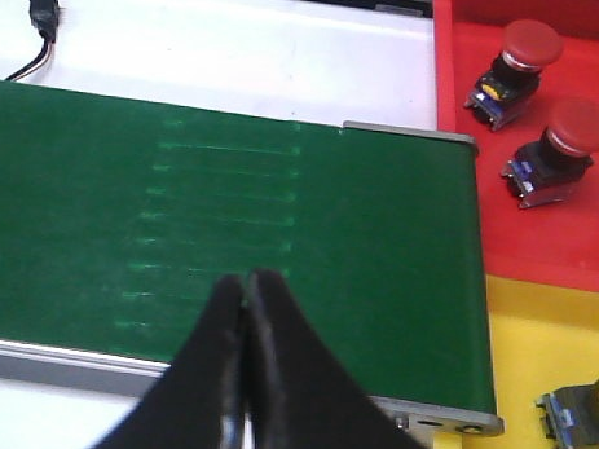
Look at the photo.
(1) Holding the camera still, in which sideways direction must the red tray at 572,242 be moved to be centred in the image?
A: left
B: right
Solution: A
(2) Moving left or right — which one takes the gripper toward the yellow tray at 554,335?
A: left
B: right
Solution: B
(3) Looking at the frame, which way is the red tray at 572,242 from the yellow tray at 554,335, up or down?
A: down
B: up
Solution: B
